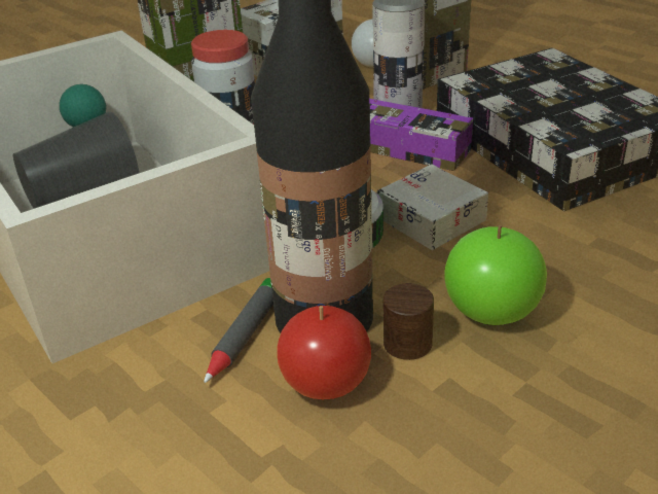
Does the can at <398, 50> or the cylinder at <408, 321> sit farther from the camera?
The can
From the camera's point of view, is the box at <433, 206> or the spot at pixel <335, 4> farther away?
The spot at pixel <335, 4>
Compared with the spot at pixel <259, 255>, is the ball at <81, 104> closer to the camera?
No
